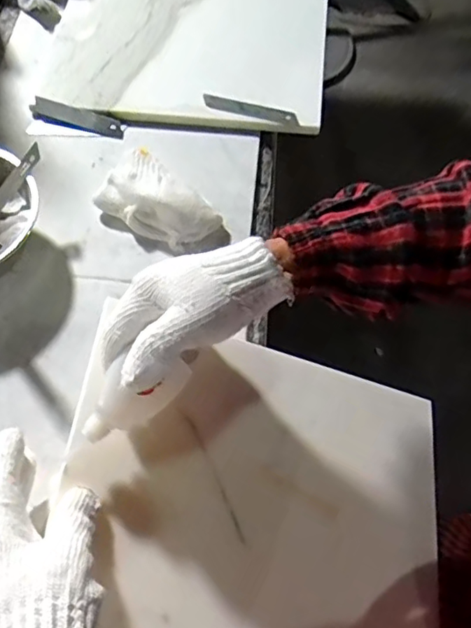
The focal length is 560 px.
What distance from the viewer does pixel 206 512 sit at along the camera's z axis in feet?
1.25

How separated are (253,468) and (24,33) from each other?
22.97 inches

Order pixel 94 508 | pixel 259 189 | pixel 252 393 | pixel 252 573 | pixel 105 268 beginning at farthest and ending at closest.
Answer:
pixel 259 189, pixel 105 268, pixel 252 393, pixel 252 573, pixel 94 508

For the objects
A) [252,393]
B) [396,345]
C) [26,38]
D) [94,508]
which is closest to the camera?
[94,508]

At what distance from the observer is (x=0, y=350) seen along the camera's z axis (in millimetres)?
453

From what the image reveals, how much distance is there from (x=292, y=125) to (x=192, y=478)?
1.237 ft

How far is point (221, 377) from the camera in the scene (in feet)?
1.42

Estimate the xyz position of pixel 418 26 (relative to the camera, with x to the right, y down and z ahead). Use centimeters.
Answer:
(59.7, -95.3, 201.1)

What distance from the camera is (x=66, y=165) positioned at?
0.57m

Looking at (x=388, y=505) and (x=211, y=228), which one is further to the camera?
(x=211, y=228)

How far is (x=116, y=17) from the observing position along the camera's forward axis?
672 millimetres

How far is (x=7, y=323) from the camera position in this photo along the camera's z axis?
0.47m

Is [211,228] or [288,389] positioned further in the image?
[211,228]

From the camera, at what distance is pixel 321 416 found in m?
0.46

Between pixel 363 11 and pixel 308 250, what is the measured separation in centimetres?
206.2

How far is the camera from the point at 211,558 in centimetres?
36.9

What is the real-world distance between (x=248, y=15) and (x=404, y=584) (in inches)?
26.76

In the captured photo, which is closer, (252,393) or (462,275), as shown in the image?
(462,275)

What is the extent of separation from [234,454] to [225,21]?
0.57 meters

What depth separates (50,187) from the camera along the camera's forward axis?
557 millimetres

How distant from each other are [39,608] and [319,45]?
0.70m

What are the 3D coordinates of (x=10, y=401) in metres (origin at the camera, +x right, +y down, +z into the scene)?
(-0.185, 0.073, 0.431)

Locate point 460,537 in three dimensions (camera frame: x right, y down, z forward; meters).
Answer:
(0.187, 0.192, 0.480)
